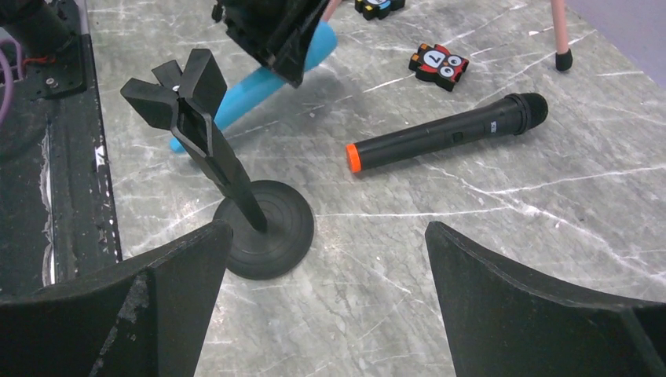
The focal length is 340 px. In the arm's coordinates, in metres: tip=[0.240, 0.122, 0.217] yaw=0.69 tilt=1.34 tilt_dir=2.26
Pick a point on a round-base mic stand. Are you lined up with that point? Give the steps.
Round-base mic stand: at (273, 245)
Spot straight below the gripper: (335, 302)
Error right in the image ≈ -0.066 m
Error up in the image ≈ 0.057 m
Image right, in the arm's axes = (cos(yaw), sin(yaw)) = (cos(0.69), sin(0.69)) = (0.771, 0.637)
Image up, in the arm's axes = (-sin(yaw), cos(yaw)) = (-0.637, 0.771)
Move = error right * image right + error up * image up = -0.066 * (0.771, 0.637) + 0.057 * (-0.637, 0.771) = (-0.087, 0.002) m
Goal = tip + move = (0.240, 0.122) + (-0.087, 0.002) = (0.153, 0.124) m
Distance to move = sqrt((-0.087)^2 + 0.002^2) = 0.087 m
Lined up (within 0.02 m)? 0.087 >= 0.02, so no
